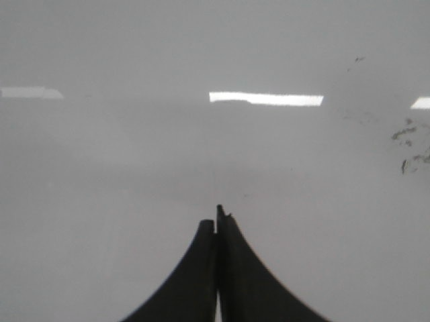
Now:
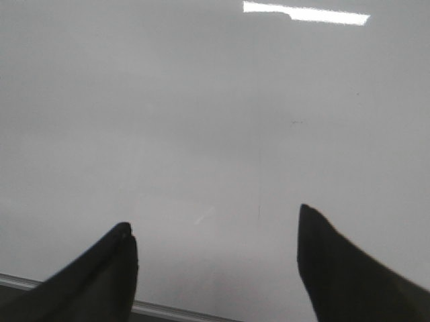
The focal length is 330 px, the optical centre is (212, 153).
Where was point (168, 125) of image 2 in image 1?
[139, 207]
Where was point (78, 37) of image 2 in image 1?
[61, 140]
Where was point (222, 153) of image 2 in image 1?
[187, 228]
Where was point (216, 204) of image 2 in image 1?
hidden
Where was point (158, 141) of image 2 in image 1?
[130, 223]
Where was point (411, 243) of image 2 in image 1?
[360, 295]
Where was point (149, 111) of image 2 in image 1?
[122, 196]
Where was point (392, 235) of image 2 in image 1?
[343, 290]
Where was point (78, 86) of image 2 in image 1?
[59, 181]
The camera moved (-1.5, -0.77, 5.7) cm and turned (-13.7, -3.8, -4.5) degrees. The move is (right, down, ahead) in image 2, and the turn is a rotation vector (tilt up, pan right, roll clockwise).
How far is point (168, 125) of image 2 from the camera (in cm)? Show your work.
Match in image 1: (139, 207)
Lens distortion: small
Corrected for the turn = (139, 207) rotated by (13.7, 3.8, 4.5) degrees = (161, 123)
Parallax in x = 161 − 168 = -7 px, too small to triangulate
Estimated depth ≈ 31.1 cm
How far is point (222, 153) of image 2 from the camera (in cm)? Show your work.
Match in image 1: (187, 228)
Lens distortion: small
Corrected for the turn = (187, 228) rotated by (13.7, 3.8, 4.5) degrees = (207, 147)
Parallax in x = 207 − 222 = -15 px
Pixels from centre = 207 − 212 = -5 px
Depth = (focal length × move right − pixels from centre × move ahead) ÷ parallax = (330 × (-1.5) − (-5) × 5.7) ÷ (-15) = (-495 − (-28.5)) ÷ (-15) = -466.5 ÷ (-15) = 31.1 cm
